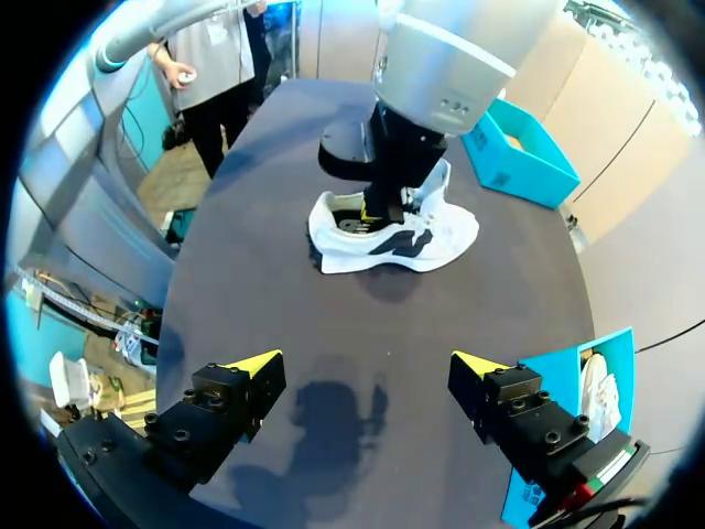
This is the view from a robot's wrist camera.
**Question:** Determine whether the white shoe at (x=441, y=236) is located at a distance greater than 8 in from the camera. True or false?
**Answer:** true

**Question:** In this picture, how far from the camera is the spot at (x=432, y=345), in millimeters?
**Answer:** roughly 335 mm

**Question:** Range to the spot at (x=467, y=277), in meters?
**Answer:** roughly 0.390 m

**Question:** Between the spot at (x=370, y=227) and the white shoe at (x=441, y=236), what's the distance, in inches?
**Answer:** roughly 4.3 in

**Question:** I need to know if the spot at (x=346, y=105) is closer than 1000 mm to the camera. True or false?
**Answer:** true

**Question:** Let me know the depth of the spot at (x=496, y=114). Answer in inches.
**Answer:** roughly 23.2 in

